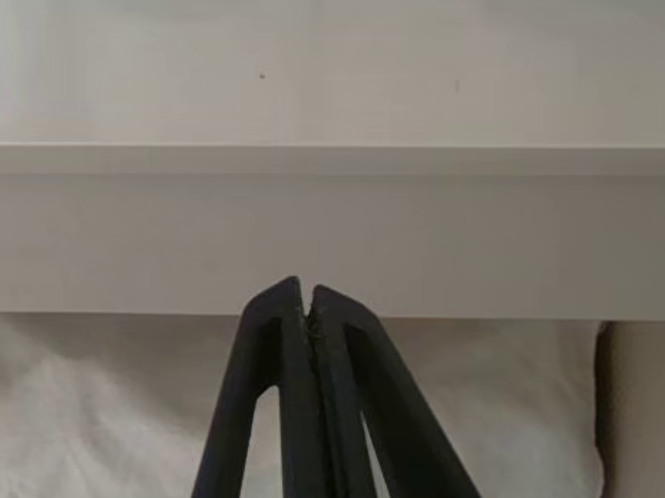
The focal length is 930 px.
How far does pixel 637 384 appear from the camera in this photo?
0.69 metres

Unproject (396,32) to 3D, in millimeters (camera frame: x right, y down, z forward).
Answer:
(29, -104, 474)

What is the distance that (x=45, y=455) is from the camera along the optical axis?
67.4 cm

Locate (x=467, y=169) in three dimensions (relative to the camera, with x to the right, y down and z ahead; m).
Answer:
(0.054, -0.032, 0.403)

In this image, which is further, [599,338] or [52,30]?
[599,338]

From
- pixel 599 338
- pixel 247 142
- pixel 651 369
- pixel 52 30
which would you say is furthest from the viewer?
pixel 599 338

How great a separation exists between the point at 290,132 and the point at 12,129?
4.73 inches

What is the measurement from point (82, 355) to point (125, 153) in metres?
0.32

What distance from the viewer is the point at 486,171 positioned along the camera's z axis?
40.4cm

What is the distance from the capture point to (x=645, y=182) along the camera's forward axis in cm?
41.1

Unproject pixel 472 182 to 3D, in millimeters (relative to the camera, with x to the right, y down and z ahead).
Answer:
(57, -27, 408)

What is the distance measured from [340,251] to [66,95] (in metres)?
0.14

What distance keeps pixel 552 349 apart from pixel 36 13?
43.9 centimetres

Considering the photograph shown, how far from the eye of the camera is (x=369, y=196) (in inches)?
16.19

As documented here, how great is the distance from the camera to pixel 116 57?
45.0 centimetres

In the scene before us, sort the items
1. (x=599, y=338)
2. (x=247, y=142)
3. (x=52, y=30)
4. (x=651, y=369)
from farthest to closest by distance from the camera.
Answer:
(x=599, y=338)
(x=651, y=369)
(x=52, y=30)
(x=247, y=142)

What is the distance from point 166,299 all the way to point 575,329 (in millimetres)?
384

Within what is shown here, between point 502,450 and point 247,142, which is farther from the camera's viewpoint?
point 502,450

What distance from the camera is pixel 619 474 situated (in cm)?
71.5

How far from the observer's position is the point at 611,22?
48.4cm

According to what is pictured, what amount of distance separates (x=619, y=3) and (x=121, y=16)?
25.0cm

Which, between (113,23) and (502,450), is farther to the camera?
(502,450)

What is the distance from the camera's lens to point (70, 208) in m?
0.41
